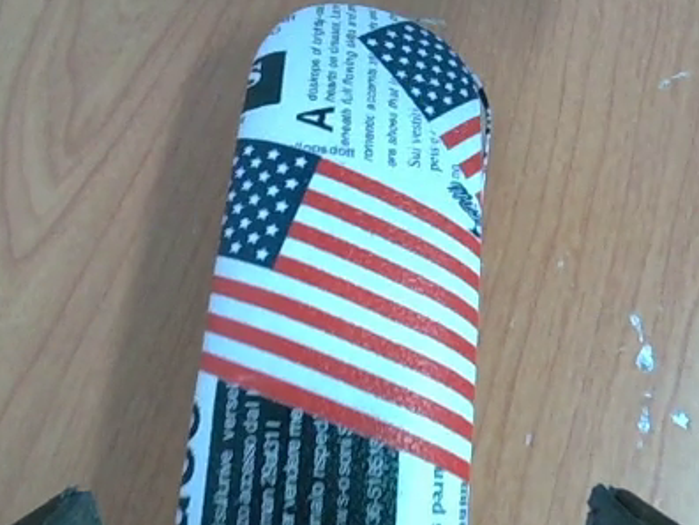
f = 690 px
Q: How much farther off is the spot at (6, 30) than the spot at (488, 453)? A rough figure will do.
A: Around 4 cm
